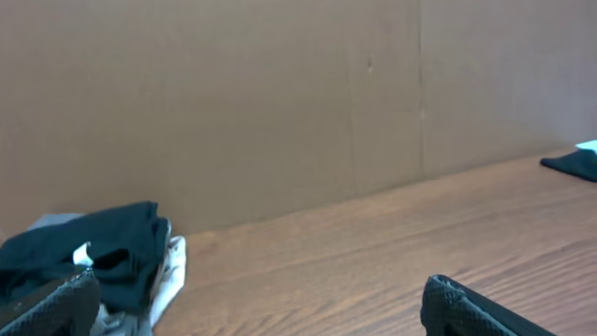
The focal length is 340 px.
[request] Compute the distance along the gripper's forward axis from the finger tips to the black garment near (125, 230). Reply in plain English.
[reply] Still 33 centimeters.
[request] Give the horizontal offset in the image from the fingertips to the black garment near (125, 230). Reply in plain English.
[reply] My estimate is 20 centimeters left.
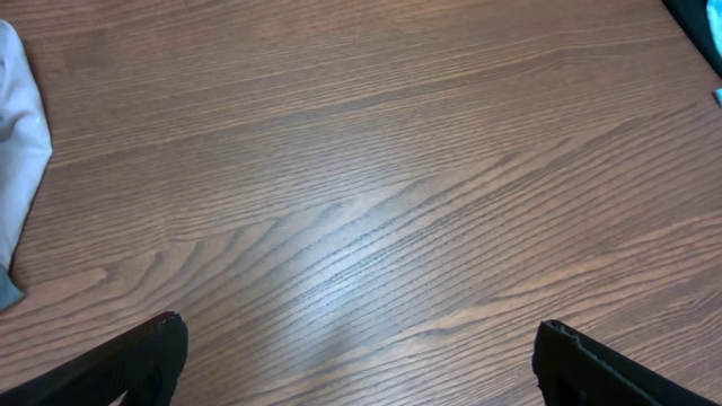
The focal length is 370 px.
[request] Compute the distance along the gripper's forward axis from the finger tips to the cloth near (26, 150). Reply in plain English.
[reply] Still 19 centimeters.
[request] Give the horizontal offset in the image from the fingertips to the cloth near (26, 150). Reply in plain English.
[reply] My estimate is 25 centimeters left.
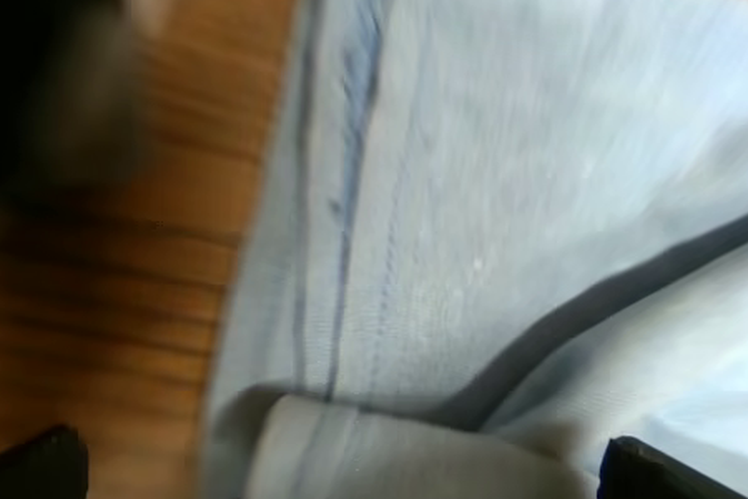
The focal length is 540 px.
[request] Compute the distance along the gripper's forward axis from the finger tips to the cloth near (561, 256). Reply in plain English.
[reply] Still 5 centimeters.
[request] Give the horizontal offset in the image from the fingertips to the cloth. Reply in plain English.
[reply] My estimate is 5 centimeters right.
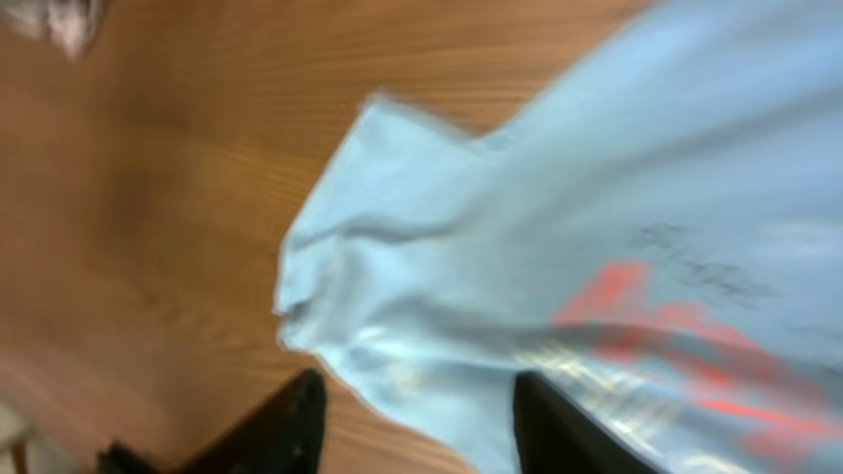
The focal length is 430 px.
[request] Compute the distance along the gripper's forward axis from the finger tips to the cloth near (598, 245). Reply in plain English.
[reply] Still 15 centimeters.
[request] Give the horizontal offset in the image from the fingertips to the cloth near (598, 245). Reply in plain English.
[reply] My estimate is 10 centimeters right.
